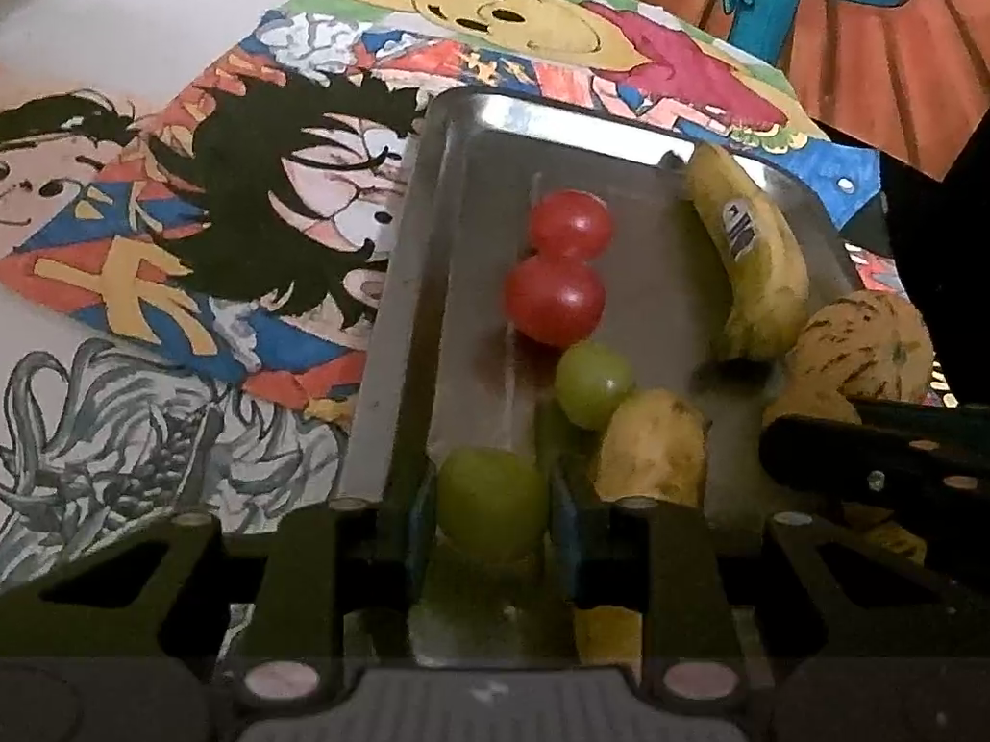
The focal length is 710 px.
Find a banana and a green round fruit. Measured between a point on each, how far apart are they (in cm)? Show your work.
Banana: at (754, 251), depth ≈ 26.7 cm
Green round fruit: at (492, 501), depth ≈ 14.4 cm
Difference across the image ≈ 12.0 cm
Depth difference = 26.7 − 14.4 = 12.3 cm
Straight-line distance = √(difference across the image² + depth difference²) = √(12.0² + 12.3²) = 17.2 cm
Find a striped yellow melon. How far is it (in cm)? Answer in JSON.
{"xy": [865, 352], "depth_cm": 20.6}
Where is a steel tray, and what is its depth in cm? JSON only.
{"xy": [476, 174], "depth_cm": 30.3}
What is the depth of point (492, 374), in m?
0.221
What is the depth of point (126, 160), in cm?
24.4
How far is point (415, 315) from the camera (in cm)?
21.5
